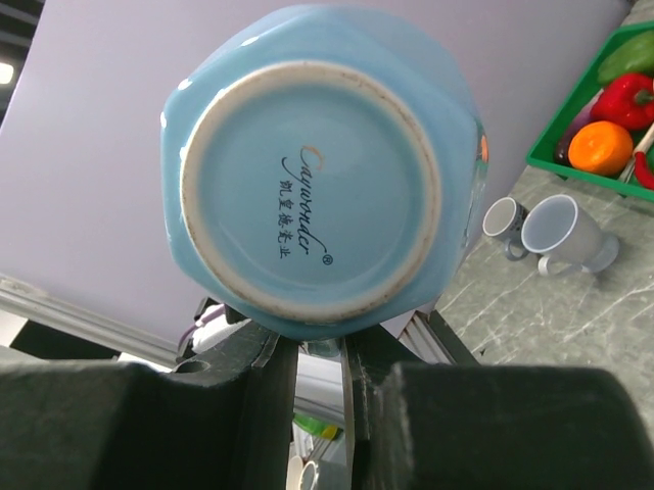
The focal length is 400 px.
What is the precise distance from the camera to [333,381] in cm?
56.2

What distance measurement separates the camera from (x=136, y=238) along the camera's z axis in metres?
0.761

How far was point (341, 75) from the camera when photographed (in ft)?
0.228

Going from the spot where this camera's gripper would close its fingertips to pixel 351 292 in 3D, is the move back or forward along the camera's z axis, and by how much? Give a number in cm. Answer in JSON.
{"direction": "back", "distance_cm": 6.6}

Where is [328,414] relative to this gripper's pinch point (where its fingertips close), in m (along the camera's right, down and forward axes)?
(-0.008, 0.376, 0.769)

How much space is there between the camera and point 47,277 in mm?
759

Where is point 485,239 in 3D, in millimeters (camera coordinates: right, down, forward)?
(301, -7, 798)

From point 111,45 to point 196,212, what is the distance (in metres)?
0.755

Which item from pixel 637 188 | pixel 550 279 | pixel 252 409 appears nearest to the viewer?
pixel 252 409

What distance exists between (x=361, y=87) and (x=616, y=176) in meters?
0.648

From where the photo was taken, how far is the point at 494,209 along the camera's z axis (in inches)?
26.47

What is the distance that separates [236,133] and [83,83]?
2.529 ft

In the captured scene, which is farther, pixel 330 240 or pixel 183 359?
pixel 183 359

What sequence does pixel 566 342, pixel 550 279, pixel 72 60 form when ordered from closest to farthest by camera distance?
pixel 566 342
pixel 550 279
pixel 72 60

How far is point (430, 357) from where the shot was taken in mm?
787

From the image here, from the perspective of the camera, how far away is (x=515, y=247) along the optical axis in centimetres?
64.3

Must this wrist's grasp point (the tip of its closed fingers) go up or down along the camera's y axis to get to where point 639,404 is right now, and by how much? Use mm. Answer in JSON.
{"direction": "down", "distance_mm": 157}

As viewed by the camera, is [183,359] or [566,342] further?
[566,342]

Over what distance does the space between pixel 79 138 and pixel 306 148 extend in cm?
78.2

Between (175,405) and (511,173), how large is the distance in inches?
34.70

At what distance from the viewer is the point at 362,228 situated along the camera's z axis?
0.081 m

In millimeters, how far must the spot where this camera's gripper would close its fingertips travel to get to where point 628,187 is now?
512

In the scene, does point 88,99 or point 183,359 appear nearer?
point 183,359

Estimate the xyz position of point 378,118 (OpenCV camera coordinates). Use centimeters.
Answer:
(0.8, -2.3, 7.3)

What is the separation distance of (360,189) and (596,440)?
57 millimetres

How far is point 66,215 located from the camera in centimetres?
73.3

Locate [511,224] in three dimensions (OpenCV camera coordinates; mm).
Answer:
(272, -29, 616)
